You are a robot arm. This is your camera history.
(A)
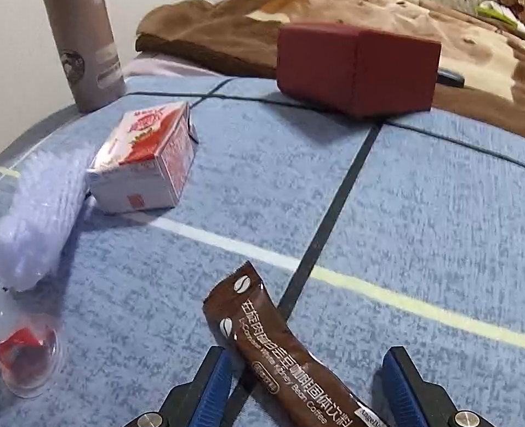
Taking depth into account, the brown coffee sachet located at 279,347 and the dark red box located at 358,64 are 18.4 centimeters apart.
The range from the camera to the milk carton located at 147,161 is 17.1 centimeters.
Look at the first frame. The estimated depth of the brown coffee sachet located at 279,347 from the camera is 11.2 centimeters.
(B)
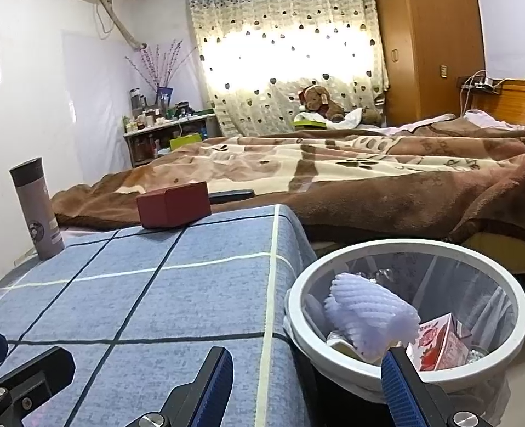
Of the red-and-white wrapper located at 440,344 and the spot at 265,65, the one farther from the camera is the spot at 265,65.
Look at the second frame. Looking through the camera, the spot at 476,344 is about 30.0 centimeters away.
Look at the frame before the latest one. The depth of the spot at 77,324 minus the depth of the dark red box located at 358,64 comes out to -6.8 centimeters.
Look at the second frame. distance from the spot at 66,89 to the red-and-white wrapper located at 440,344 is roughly 227.9 centimeters
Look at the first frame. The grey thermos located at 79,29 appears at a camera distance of 28.2 centimeters.
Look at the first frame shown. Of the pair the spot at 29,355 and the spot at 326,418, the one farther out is the spot at 29,355.
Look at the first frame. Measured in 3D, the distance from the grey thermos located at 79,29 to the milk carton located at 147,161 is 24.7 centimeters.
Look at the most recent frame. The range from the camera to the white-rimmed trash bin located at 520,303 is 23.6 centimeters.
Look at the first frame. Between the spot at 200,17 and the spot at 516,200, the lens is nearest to the spot at 516,200.
